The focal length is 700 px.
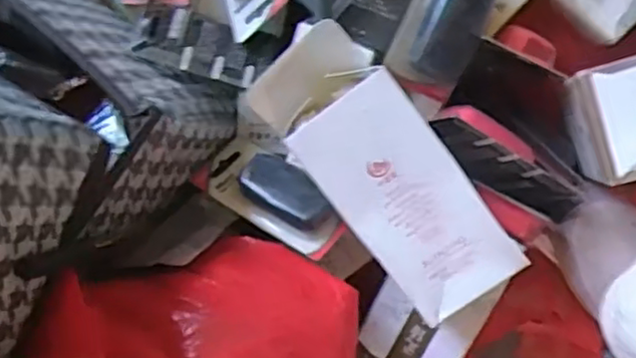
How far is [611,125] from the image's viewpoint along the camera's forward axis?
395 mm

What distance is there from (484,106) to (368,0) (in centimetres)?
11.3

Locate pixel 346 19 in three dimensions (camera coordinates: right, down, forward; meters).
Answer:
(0.018, -0.098, 0.431)

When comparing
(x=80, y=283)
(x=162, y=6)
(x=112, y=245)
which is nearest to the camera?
(x=80, y=283)

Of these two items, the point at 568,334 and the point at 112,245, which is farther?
the point at 568,334

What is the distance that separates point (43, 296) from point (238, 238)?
0.408ft

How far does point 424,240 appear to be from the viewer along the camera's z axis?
422 millimetres

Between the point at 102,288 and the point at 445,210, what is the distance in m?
0.21

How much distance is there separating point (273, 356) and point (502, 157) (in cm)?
18.7

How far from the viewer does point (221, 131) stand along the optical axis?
1.610ft

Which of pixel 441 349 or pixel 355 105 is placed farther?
pixel 441 349

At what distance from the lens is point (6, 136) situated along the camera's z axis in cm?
31.8

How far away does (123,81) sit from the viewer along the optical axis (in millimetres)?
413

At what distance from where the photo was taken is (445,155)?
40.5 centimetres

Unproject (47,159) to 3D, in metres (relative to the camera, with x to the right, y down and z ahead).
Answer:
(-0.135, -0.010, 0.352)

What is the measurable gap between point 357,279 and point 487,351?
0.394 ft

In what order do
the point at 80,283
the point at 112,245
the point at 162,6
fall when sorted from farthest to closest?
the point at 162,6, the point at 112,245, the point at 80,283

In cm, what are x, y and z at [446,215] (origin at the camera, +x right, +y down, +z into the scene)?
(7.7, 2.1, 41.7)

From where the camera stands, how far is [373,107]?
400mm

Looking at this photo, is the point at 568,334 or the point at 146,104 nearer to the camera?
the point at 146,104

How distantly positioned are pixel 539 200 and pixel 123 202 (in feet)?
0.88

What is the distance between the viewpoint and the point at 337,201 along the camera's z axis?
16.52 inches

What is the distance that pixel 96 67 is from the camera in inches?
16.03
